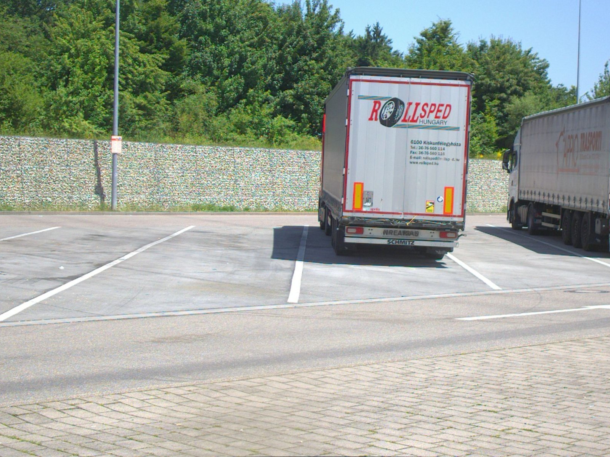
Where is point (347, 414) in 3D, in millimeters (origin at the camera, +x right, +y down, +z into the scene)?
(272, 1190, 8394)

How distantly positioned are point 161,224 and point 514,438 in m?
32.7

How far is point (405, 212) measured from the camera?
87.3 ft

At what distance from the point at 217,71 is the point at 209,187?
270 inches

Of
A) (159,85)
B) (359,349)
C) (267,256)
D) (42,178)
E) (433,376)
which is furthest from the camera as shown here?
(159,85)

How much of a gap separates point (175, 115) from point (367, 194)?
2971 centimetres

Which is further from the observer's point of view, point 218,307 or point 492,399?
point 218,307

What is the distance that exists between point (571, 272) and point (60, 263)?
10377 mm

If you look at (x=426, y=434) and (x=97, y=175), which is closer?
(x=426, y=434)

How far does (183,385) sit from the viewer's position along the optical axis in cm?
1015

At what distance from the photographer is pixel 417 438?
7.64m

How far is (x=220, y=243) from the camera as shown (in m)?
31.5

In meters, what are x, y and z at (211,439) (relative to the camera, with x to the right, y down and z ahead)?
(-0.54, 1.20, 7.47)

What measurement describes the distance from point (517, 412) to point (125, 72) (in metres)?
45.5

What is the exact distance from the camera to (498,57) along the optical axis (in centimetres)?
7100

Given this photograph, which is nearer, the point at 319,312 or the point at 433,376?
the point at 433,376

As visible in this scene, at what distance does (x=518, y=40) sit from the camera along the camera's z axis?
74.5 m

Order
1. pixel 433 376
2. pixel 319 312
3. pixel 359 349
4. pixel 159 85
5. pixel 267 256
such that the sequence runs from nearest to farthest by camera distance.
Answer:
pixel 433 376, pixel 359 349, pixel 319 312, pixel 267 256, pixel 159 85

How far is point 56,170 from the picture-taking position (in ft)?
154

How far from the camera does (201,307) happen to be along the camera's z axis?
18.0 metres

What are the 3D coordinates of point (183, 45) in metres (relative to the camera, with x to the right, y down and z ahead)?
(-5.20, -7.79, 56.03)

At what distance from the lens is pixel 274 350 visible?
1261 cm

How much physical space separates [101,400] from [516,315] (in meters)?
9.48
